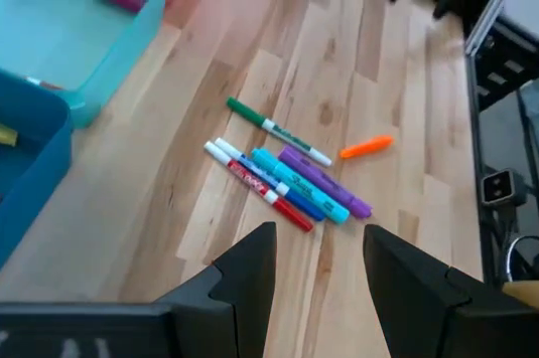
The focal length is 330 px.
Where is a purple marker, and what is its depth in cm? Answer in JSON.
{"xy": [290, 156], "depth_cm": 35.0}
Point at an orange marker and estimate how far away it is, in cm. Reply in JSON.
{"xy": [380, 142], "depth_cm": 42.0}
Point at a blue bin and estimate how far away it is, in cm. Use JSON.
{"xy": [4, 102], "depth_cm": 24.0}
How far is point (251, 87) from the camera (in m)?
0.39
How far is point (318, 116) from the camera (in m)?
0.41
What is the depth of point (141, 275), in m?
0.27
